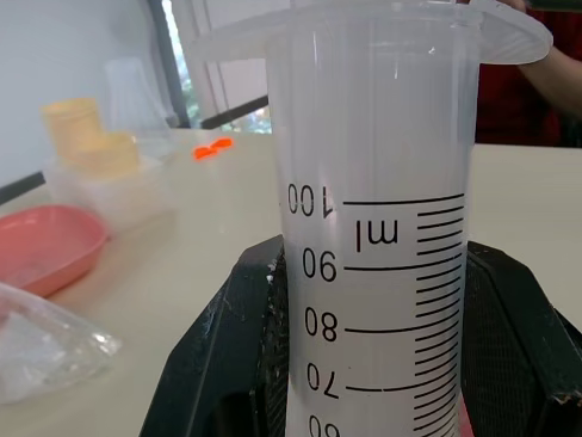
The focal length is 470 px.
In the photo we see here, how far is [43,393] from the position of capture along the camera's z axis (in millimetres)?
292

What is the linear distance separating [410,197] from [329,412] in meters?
0.042

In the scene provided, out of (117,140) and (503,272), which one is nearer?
(503,272)

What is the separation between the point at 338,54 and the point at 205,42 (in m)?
0.025

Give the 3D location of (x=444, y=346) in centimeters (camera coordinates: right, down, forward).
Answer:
(2.6, 2.2, 7.9)

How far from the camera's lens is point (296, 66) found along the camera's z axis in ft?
0.244

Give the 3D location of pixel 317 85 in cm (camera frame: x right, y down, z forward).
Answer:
(0.4, -2.1, 7.3)

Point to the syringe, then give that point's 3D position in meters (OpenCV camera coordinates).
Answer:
(377,285), at (0.014, 0.011, 0.074)

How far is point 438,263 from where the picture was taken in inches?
2.91

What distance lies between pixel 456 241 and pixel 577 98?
3.089ft

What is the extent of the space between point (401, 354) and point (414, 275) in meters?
0.014

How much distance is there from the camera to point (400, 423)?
3.16 inches

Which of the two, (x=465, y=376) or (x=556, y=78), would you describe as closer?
(x=465, y=376)

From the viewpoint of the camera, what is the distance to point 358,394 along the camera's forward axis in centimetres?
8.0

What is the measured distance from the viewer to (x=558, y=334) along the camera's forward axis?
6.2cm

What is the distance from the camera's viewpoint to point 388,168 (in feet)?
0.232

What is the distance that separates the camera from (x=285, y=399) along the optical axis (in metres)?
0.082
